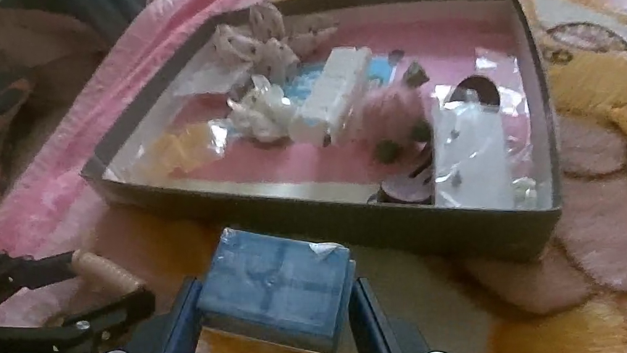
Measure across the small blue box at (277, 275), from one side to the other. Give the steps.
Actual size ~ 3.0 cm
Edges: (266, 340), (285, 238)
Size in the image = sqrt((285 - 266)**2 + (340 - 238)**2) = 104 px
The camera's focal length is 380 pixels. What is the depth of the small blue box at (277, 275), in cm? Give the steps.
Depth = focal length * actual size / size in the image = 380 * 3.0 / 104 = 11.0 cm
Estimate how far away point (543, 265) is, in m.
0.139
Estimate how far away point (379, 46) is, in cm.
28.0
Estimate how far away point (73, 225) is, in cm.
28.6
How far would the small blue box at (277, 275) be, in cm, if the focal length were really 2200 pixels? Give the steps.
Depth = focal length * actual size / size in the image = 2200 * 3.0 / 104 = 63.5 cm
